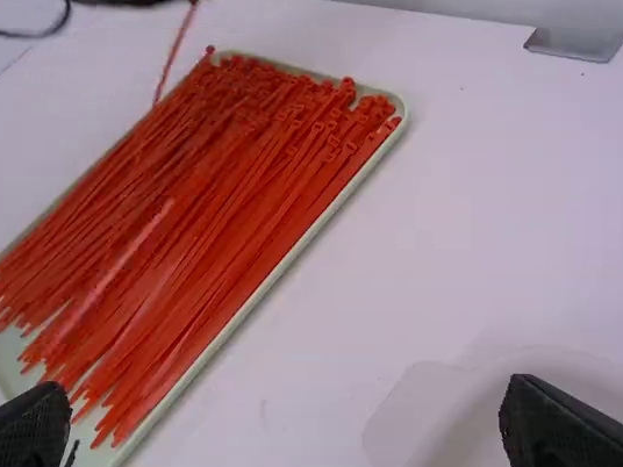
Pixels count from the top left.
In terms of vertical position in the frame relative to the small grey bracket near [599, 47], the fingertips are further down.
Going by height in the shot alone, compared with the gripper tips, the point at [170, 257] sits higher.
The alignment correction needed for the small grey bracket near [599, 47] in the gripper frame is 245 mm to the right and 53 mm up.
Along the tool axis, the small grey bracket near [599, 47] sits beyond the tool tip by 314 mm.
